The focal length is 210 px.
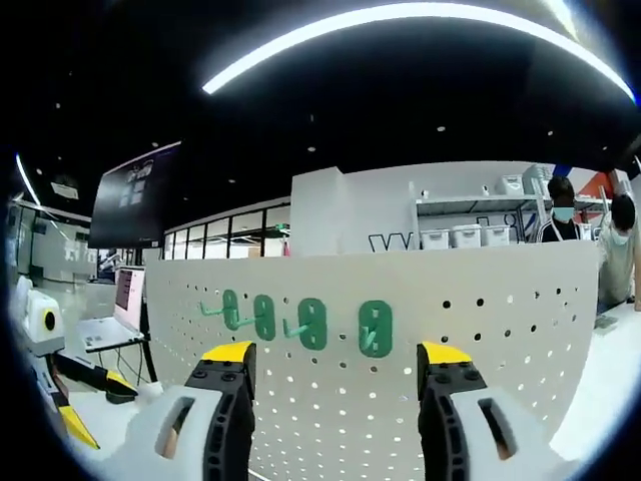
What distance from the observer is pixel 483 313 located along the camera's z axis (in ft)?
0.386

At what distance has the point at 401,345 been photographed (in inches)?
5.43

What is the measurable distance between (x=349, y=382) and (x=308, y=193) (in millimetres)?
2942

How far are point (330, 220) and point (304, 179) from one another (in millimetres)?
784

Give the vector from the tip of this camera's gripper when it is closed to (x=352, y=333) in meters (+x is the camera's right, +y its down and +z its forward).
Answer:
(0.003, 0.012, 0.025)

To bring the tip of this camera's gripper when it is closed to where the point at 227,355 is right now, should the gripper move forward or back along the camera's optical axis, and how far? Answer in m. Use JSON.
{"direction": "back", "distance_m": 0.051}

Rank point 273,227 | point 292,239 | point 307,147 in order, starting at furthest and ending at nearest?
1. point 273,227
2. point 292,239
3. point 307,147

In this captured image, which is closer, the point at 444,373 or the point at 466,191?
the point at 444,373

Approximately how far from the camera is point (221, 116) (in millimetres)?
1935

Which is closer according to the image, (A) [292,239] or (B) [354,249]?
(B) [354,249]

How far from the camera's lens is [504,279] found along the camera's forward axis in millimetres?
114

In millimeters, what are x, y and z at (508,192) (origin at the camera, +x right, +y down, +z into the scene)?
(1887, -572, 1653)

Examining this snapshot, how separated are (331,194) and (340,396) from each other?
280.0cm

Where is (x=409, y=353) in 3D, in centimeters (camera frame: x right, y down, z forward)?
(5.6, 7.9, 13.4)

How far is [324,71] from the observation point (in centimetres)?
152.1

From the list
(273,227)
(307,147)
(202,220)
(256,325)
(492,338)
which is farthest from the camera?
(202,220)

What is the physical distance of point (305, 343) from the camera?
0.167 metres

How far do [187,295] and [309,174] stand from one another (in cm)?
296.7

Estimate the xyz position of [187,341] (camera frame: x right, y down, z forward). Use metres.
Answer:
(-0.221, 0.145, 0.242)

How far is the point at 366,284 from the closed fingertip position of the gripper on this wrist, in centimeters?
4.0

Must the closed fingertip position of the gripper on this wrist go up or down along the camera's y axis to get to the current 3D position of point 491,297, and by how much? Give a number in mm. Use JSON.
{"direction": "up", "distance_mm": 19}

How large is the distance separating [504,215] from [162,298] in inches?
119.51

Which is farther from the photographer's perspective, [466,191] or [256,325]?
[466,191]

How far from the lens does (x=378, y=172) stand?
8.965 ft

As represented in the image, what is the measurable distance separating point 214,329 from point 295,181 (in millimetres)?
3056

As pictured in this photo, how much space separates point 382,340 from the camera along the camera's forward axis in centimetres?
14.4

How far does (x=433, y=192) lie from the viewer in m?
2.401
